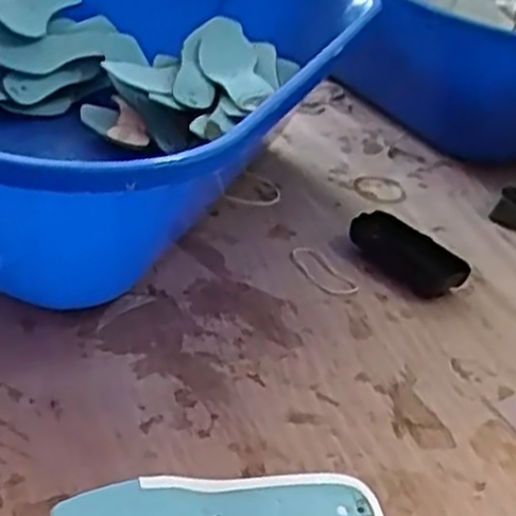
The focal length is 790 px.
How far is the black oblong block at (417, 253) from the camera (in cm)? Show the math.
Opposite edges: (353, 218), (456, 287)
Actual span ≈ 11.3 cm
Span in the image = √((456 - 353)² + (287 - 218)²) = 124 px
Depth = focal length × actual span / span in the image = 790 × 11.3 / 124 = 72.0 cm
